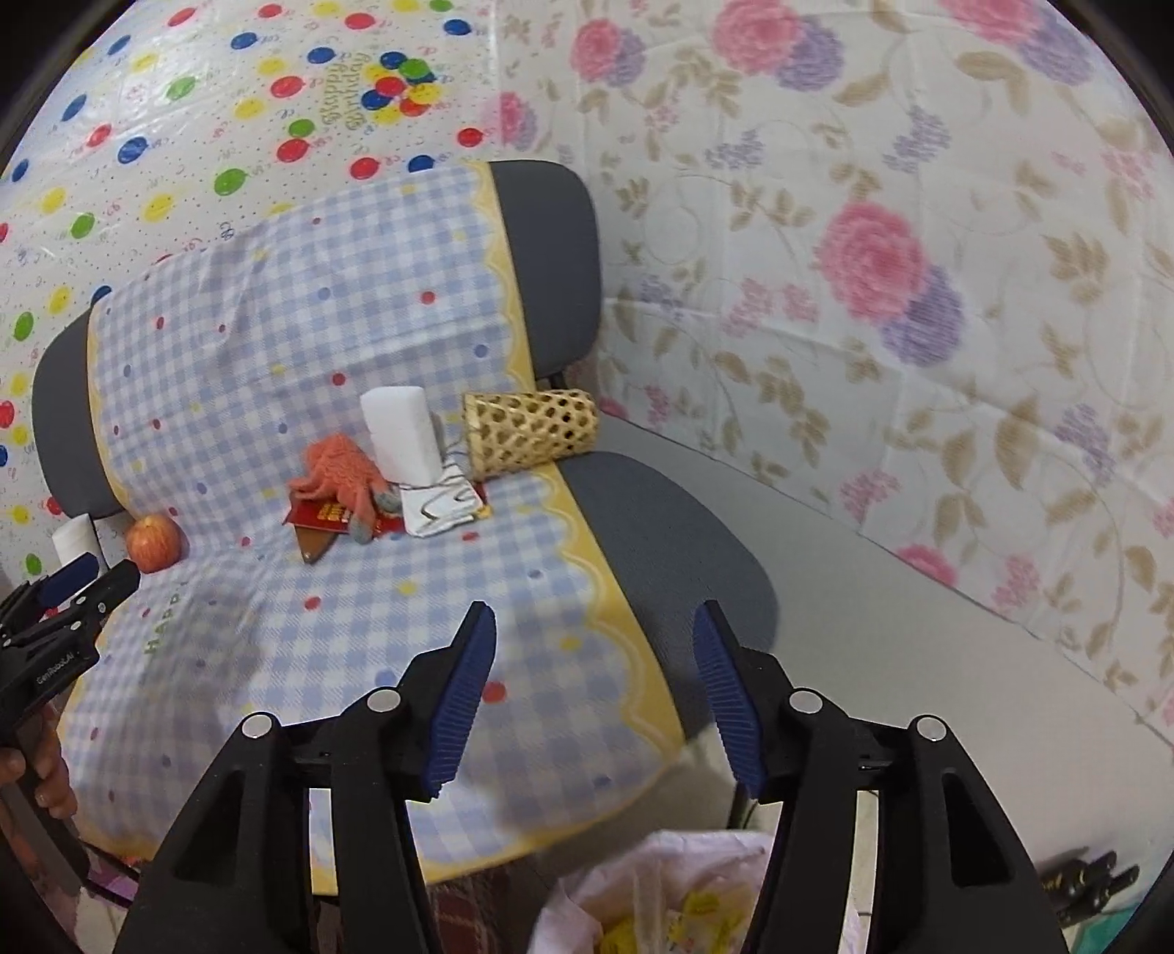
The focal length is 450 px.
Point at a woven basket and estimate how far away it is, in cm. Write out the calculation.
Pixel: (515, 432)
Opposite edges: (530, 393), (532, 467)
Apparent size = √((532 − 530)² + (467 − 393)²) = 74 px
Physical size ≈ 7.5 cm
Depth = focal length × physical size ÷ apparent size = 450 × 7.5 ÷ 74 = 45.6 cm
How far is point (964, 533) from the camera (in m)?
0.319
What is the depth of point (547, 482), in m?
0.449
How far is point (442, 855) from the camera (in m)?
0.192
